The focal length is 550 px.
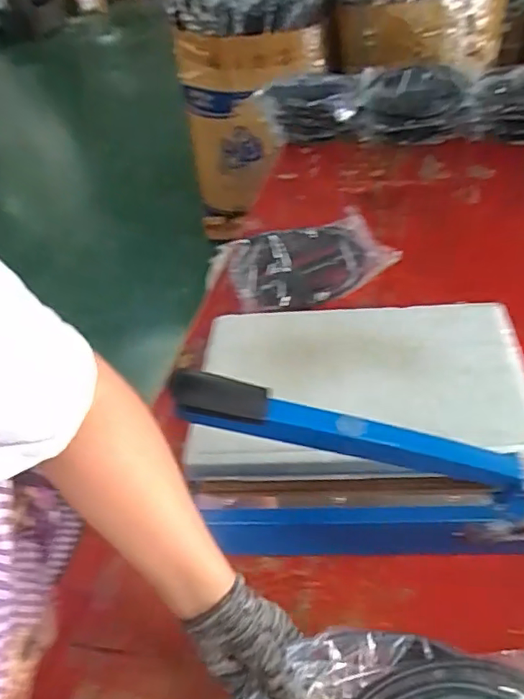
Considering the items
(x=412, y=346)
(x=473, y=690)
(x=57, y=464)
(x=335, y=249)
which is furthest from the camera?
(x=335, y=249)

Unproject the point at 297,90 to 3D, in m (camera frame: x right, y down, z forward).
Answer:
(0.094, -0.649, 1.430)

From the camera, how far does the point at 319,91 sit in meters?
1.419

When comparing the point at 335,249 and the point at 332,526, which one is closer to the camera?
the point at 332,526

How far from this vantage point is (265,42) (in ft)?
6.916

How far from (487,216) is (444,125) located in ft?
1.306

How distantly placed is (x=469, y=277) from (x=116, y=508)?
0.791 m

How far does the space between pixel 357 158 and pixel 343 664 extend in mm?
1162

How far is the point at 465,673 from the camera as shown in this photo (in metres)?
0.456

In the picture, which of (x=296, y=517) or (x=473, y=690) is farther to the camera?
(x=296, y=517)

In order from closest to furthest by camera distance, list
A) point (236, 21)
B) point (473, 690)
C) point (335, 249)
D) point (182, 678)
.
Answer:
point (473, 690)
point (182, 678)
point (335, 249)
point (236, 21)

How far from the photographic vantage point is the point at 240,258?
108.7 cm

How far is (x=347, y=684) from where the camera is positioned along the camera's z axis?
17.83 inches

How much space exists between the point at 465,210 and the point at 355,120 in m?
0.420

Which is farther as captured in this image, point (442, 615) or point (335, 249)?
point (335, 249)

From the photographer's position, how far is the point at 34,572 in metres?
0.476

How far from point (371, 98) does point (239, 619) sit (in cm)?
135.6

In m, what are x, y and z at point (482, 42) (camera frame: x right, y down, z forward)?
(0.854, -1.171, 2.132)

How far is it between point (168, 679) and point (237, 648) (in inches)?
6.70

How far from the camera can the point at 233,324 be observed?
83.7 cm

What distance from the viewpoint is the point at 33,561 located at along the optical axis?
1.587 ft

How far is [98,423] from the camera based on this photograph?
1.267 ft

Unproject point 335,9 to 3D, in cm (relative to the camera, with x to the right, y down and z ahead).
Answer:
(26.0, -116.3, 195.4)
